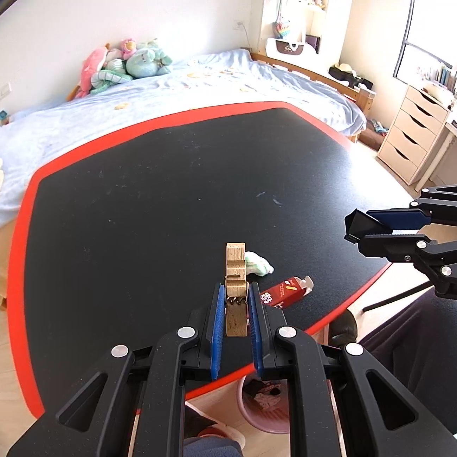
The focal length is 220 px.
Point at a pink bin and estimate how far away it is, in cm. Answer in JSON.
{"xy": [273, 421], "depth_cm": 37.5}
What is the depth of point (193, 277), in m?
0.223
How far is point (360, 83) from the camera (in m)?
1.387
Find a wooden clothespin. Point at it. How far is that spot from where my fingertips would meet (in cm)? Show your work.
Where the fingertips would meet: at (235, 294), depth ~ 13.1 cm
Wooden clothespin: at (236, 284), depth ~ 12.4 cm
Ahead = object depth - fingertip depth = 12.4 - 13.1 = -0.7 cm
Right of the fingertips ~ 0.1 cm
Down from the fingertips ~ -0.7 cm
Distance = sqrt(ahead**2 + right**2 + down**2) = sqrt((-0.7)**2 + 0.1**2 + (-0.7)**2) = 1.0 cm
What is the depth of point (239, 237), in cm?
25.6
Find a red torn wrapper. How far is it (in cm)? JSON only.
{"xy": [281, 295], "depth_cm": 20.1}
